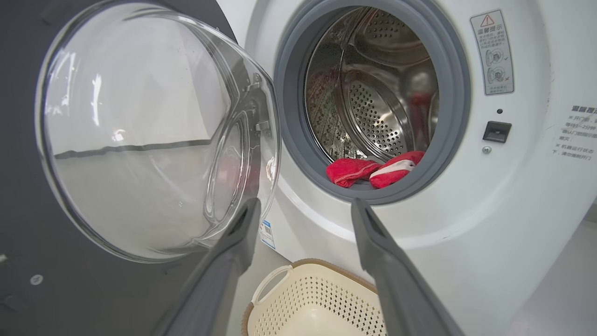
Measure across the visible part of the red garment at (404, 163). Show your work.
Actual size ≈ 10.9 cm
Endpoints: (372, 185), (422, 151)
Size in pixels = √((422 − 372)² + (185 − 151)²) = 60 px
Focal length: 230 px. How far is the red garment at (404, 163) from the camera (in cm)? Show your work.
Distance = focal length × actual size / size in pixels = 230 × 10.9 / 60 = 41.8 cm
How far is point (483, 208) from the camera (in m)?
0.271
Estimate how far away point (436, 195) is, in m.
0.315
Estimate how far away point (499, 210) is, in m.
0.251
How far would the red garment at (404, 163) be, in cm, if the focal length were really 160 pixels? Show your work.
Distance = focal length × actual size / size in pixels = 160 × 10.9 / 60 = 29.1 cm
